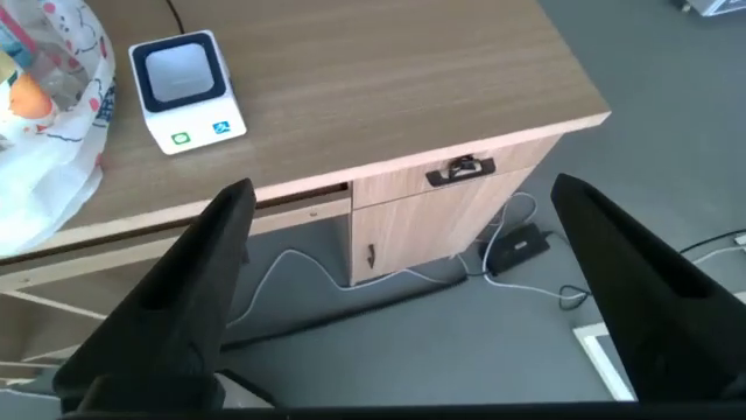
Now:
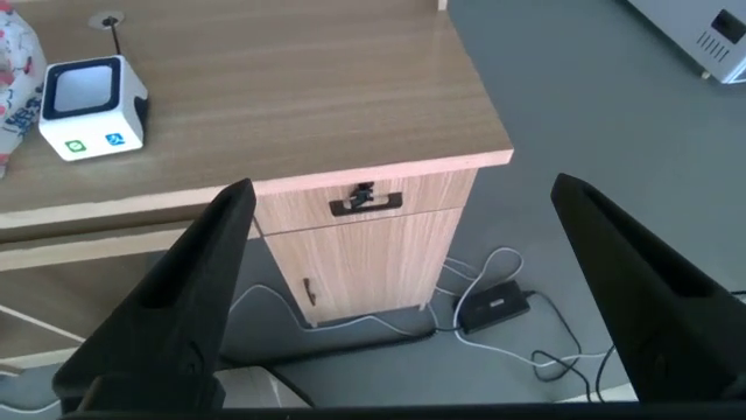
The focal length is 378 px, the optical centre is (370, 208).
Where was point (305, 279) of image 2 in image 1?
[371, 245]
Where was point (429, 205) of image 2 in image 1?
[509, 168]
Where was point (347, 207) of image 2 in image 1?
[445, 176]
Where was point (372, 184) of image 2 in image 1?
[474, 154]
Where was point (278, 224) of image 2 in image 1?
[370, 199]
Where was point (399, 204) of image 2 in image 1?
[493, 170]
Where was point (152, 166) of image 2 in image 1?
[259, 153]
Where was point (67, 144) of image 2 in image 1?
[172, 137]
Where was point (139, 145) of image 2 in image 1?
[243, 131]
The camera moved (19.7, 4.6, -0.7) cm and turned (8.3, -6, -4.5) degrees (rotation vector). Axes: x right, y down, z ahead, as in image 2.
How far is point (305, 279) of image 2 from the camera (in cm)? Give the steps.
Same point in image 1: (371, 245)
Lens distortion: small
With the camera's turn undone = (371, 245) rotated by (-8.3, 6, 4.5) degrees = (406, 303)
Shift in x = 406 - 305 = 101 px
Pixels from centre = 406 - 370 = 36 px
Depth = (focal length * move right - pixels from centre * move ahead) / shift = (378 * 19.7 - 36 * (-0.7)) / 101 = (7446.6 - (-25.2)) / 101 = 7471.8 / 101 = 74.0 cm
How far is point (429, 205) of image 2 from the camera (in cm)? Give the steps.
Same point in image 1: (509, 168)
Lens distortion: small
With the camera's turn undone = (509, 168) rotated by (-8.3, 6, 4.5) degrees = (556, 235)
Shift in x = 556 - 429 = 127 px
Pixels from centre = 556 - 370 = 186 px
Depth = (focal length * move right - pixels from centre * move ahead) / shift = (378 * 19.7 - 186 * (-0.7)) / 127 = (7446.6 - (-130.2)) / 127 = 7576.8 / 127 = 59.7 cm
